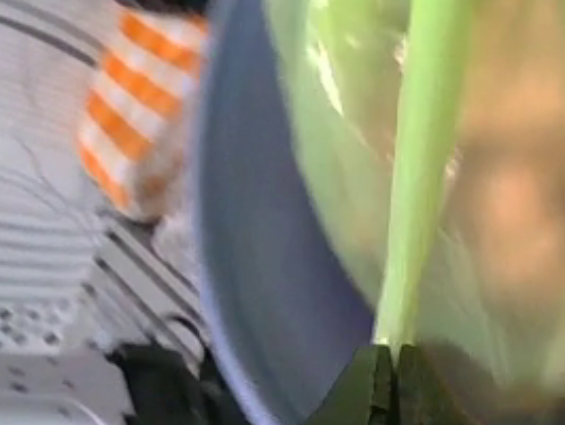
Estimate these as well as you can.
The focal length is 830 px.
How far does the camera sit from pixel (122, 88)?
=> Around 73.0 cm
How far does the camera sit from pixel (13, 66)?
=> Around 75.6 cm
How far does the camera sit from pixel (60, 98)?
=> Around 79.1 cm
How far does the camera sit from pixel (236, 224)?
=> Around 25.8 cm
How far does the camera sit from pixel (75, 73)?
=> Around 79.0 cm
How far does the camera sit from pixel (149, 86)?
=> Around 70.2 cm
